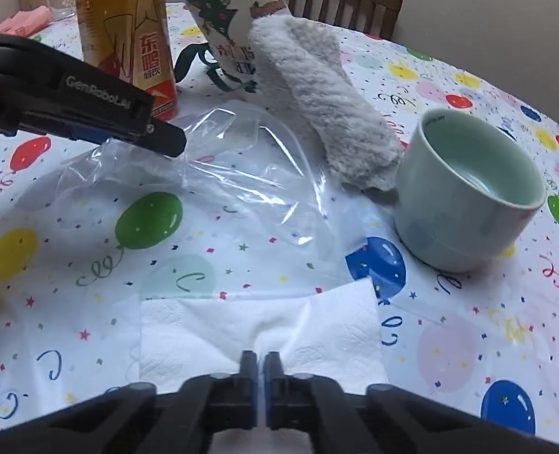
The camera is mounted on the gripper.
### How far is the point at <262, 45> from where the picture was taken?
A) 30.7 centimetres B) 21.6 centimetres
B

### Which object, the point at <185, 153> or the point at <373, 251>, has more distance to the camera?
A) the point at <373, 251> B) the point at <185, 153>
B

### Find the distance between the point at <134, 212> and the camera.
A) 47.4 centimetres B) 22.2 centimetres
B

### Depth reading at the point at <268, 184>?
A) 24.8 centimetres B) 14.2 centimetres
A

### The point at <504, 335> — depth?
A) 10.3 centimetres B) 18.8 centimetres
B

### Straight-line distance, the point at <268, 184> to the point at <185, 153>?
A) 13.3 centimetres B) 7.1 centimetres
B

